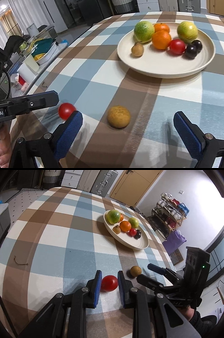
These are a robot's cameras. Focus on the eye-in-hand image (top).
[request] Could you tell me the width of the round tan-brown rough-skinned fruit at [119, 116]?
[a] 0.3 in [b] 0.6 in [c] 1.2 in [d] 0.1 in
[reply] c
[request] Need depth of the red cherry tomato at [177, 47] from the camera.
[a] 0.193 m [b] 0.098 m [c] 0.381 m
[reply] a
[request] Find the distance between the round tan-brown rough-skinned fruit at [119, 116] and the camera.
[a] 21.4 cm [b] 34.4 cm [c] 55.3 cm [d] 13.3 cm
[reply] d
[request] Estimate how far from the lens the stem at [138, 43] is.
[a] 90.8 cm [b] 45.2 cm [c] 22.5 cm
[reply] c
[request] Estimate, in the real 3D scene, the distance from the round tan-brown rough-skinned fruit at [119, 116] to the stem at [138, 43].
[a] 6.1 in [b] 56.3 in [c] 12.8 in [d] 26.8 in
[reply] a
